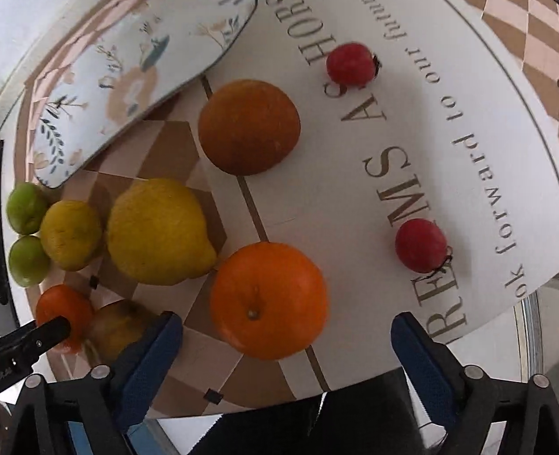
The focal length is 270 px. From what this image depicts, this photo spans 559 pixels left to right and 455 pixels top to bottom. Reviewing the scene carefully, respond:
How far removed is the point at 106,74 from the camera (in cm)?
20.4

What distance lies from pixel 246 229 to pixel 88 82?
0.811ft

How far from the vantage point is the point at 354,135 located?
158 mm

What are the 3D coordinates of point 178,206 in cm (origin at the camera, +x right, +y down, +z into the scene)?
(-5.3, -1.1, 13.7)

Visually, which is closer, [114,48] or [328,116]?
[328,116]

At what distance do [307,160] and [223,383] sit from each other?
16.3 cm

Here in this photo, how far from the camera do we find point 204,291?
0.18 metres

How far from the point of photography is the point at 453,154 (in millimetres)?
143

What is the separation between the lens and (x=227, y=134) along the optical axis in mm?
124

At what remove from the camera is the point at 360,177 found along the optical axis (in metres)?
0.16

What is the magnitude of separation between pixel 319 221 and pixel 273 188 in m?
0.04

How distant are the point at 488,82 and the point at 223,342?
270 mm

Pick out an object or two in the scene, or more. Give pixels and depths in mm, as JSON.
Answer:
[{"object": "lemon", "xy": [157, 230], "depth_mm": 127}]

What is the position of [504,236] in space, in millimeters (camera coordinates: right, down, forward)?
(145, 4, 132)

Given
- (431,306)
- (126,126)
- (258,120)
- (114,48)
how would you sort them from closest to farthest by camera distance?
(258,120) < (431,306) < (126,126) < (114,48)

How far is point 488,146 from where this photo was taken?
5.38 inches

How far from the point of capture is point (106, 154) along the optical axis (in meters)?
0.20

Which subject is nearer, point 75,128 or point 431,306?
point 431,306
